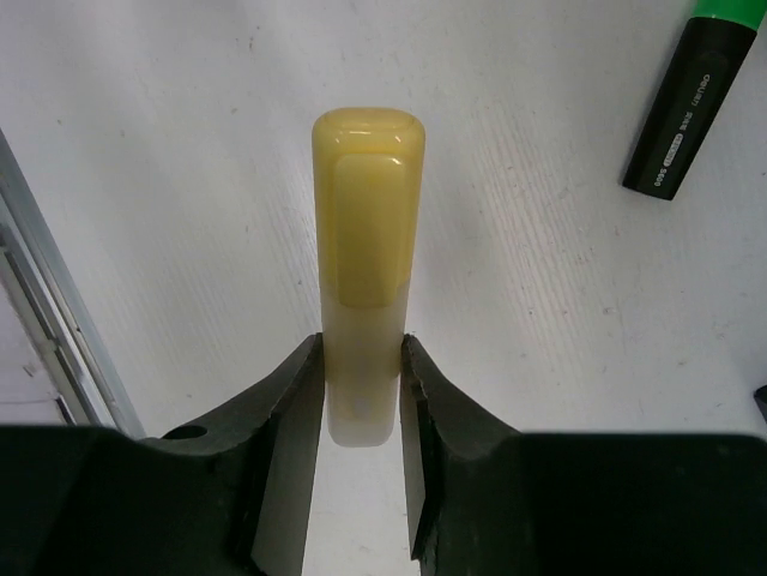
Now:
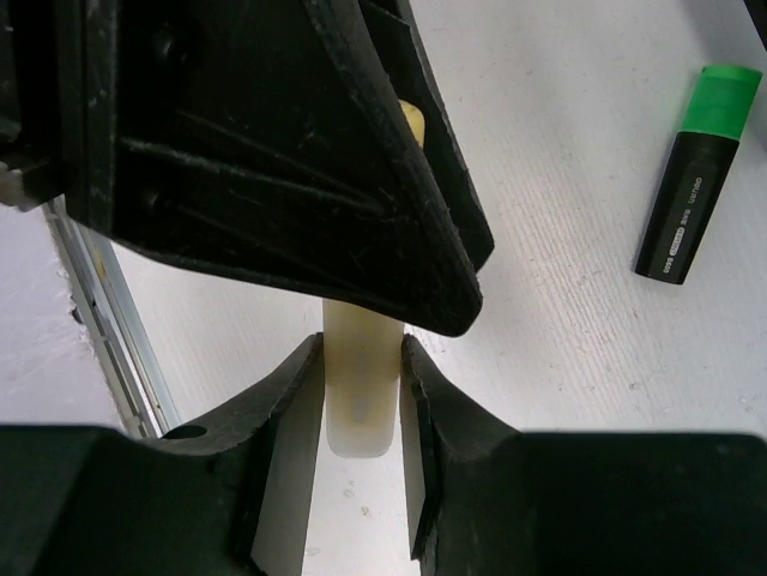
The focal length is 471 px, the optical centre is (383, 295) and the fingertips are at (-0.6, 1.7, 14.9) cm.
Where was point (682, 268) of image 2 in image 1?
[674, 181]
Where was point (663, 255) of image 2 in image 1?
[656, 165]
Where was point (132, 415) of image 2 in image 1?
[46, 339]
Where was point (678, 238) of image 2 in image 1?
[675, 147]
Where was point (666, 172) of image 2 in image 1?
[671, 66]
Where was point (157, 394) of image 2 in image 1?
[76, 316]
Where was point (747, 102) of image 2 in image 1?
out of view
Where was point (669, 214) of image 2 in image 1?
[668, 117]
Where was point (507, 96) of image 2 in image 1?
out of view
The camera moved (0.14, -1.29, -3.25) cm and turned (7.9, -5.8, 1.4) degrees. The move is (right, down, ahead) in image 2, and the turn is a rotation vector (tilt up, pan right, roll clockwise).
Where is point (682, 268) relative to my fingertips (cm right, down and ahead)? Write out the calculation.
Same point in image 1: (674, 181)
Lens distortion: small
Corrected for the turn = (674, 181) rotated by (-7.9, 5.8, -1.4) degrees = (734, 234)
Shift in x = 734 - 682 = 52 px
Pixels from centre = 734 - 383 = 351 px
Depth = (focal length * move right - pixels from centre * move ahead) / shift = (471 * 0.14 - 351 * (-3.25)) / 52 = (65.94 - (-1140.75)) / 52 = 1206.69 / 52 = 23.2 cm
Right of the camera: about 14.9 cm
Down from the camera: about -1.3 cm
From the fingertips = (right, down, depth) - fingertips = (14.9, -1.3, 23.2) - (-0.6, 1.7, 14.9) = (15.5, -3.0, 8.3) cm
Between the fingers? no
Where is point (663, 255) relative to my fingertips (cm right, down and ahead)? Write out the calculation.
Same point in image 1: (656, 165)
Lens distortion: small
Corrected for the turn = (656, 165) rotated by (-7.9, 5.8, -1.4) degrees = (712, 219)
Shift in x = 712 - 663 = 49 px
Pixels from centre = 712 - 383 = 329 px
Depth = (focal length * move right - pixels from centre * move ahead) / shift = (471 * 0.14 - 329 * (-3.25)) / 49 = (65.94 - (-1069.25)) / 49 = 1135.19 / 49 = 23.2 cm
Right of the camera = (x - centre x) * depth / focal length = (663 - 383) * 23.2 / 471 = 13.8 cm
Down from the camera = (y - centre y) * depth / focal length = (255 - 295) * 23.2 / 471 = -2.0 cm
From the fingertips = (right, down, depth) - fingertips = (13.8, -2.0, 23.2) - (-0.6, 1.7, 14.9) = (14.4, -3.7, 8.3) cm
Between the fingers? no
